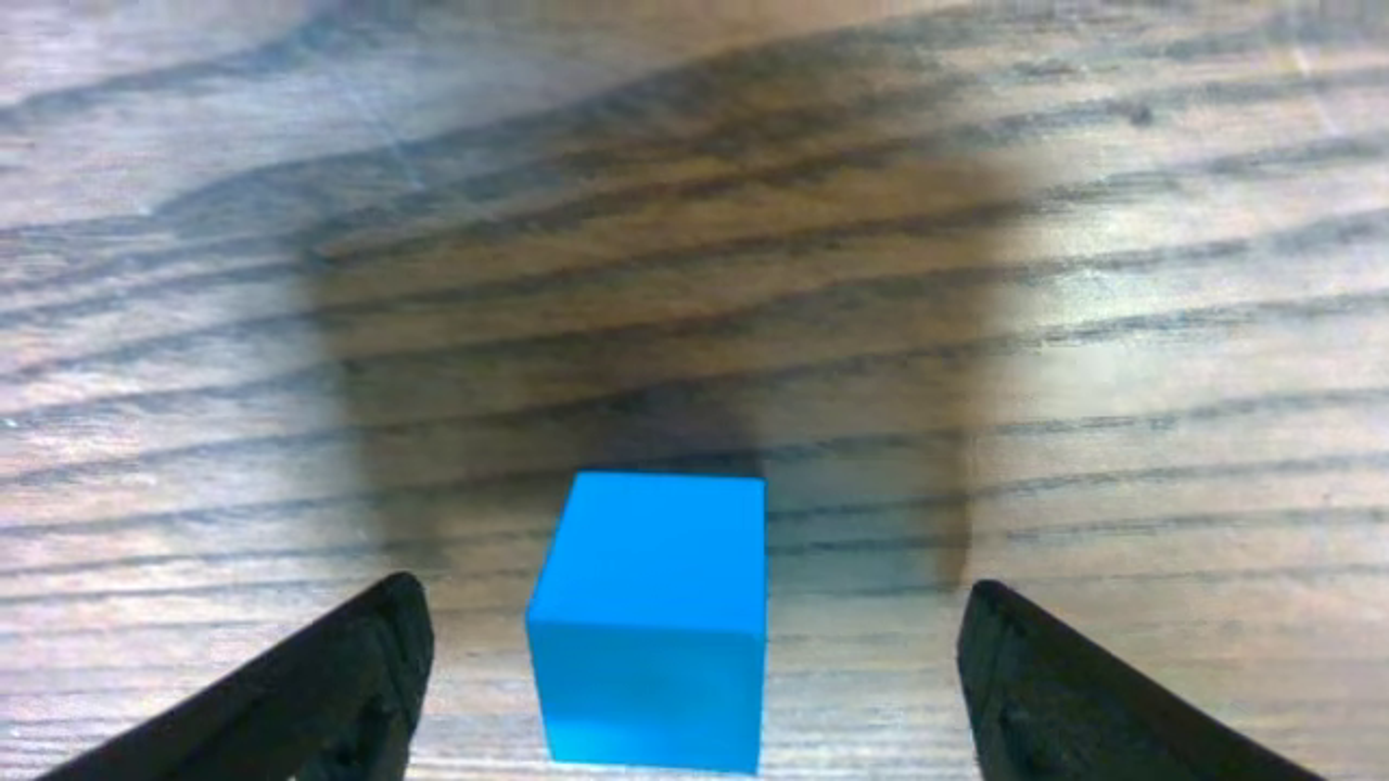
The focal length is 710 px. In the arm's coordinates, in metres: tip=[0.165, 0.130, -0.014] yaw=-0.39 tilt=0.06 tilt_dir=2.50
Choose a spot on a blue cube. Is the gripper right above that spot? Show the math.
Blue cube: at (654, 619)
Spot straight below the gripper: (693, 615)
Error right in the picture ≈ -0.003 m
Error up in the picture ≈ 0.017 m
Picture right, in the arm's axes = (cos(yaw), sin(yaw)) = (cos(-0.39), sin(-0.39)) = (0.925, -0.380)
Picture up, in the arm's axes = (-sin(yaw), cos(yaw)) = (0.380, 0.925)
Move = error right * picture right + error up * picture up = -0.003 * (0.925, -0.380) + 0.017 * (0.380, 0.925) = (0.004, 0.017) m
Goal = tip + move = (0.165, 0.130) + (0.004, 0.017) = (0.169, 0.147) m
Distance to move = sqrt(0.004^2 + 0.017^2) = 0.017 m
Lined up (within 0.02 m)? 0.017 < 0.02, so yes
